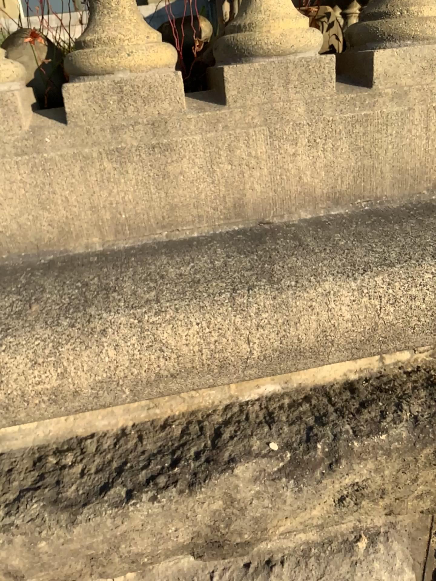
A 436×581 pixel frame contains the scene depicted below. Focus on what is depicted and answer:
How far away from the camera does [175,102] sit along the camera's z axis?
0.79 meters

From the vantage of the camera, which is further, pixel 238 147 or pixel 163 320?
pixel 238 147

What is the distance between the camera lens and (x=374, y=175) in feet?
2.86

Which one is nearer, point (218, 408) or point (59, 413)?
point (59, 413)

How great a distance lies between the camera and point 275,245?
2.60 feet

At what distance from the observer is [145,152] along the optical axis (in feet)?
2.58

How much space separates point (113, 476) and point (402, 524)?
2.31ft

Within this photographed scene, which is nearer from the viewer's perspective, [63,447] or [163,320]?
[163,320]

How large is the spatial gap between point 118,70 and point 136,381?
0.48m

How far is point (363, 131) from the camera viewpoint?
2.74ft

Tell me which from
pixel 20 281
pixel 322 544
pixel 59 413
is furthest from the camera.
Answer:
pixel 322 544

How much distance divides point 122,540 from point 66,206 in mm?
528

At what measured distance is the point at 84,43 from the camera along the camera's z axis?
792 millimetres

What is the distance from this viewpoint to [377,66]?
833 mm

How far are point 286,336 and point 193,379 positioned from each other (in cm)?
14

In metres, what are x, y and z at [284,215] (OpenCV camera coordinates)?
(0.12, -0.12, 0.88)

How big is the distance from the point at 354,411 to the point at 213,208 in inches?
16.4

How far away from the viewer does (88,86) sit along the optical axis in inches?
30.1

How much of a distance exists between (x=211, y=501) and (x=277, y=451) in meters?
0.13

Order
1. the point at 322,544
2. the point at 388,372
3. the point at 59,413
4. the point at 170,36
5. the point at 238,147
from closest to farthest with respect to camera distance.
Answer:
the point at 59,413
the point at 238,147
the point at 388,372
the point at 170,36
the point at 322,544

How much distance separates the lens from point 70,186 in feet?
2.57

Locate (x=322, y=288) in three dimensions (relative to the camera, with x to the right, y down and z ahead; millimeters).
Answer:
(149, 6, 688)

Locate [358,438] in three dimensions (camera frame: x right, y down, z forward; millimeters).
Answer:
(225, 244, 773)
